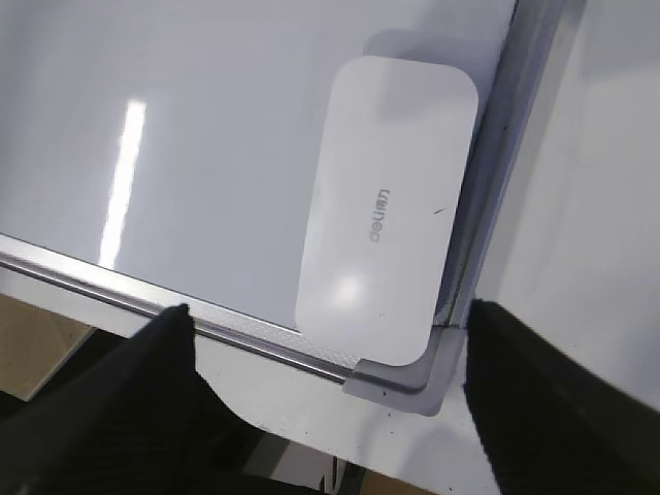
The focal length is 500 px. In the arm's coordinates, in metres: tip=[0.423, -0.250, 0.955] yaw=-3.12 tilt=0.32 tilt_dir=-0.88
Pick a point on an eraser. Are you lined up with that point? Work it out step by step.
Eraser: pixel (387, 211)
Going straight down, the gripper lands at: (371, 245)
Gap right in the image ≈ 0.006 m
Gap up in the image ≈ 0.015 m
Image right, in the arm's axes = (cos(yaw), sin(yaw)) = (cos(-3.12), sin(-3.12)) = (-1.000, -0.022)
Image up, in the arm's axes = (-sin(yaw), cos(yaw)) = (0.022, -1.000)
Move = gap right × image right + gap up × image up = 0.006 × (-1.000, -0.022) + 0.015 × (0.022, -1.000) = (-0.006, -0.015) m
New position = tip + move = (0.423, -0.250) + (-0.006, -0.015) = (0.417, -0.265) m
Distance to move = √((-0.006)² + (-0.015)²) = 0.016 m
Lined up (within 0.02 m)? 0.016 < 0.02, so yes
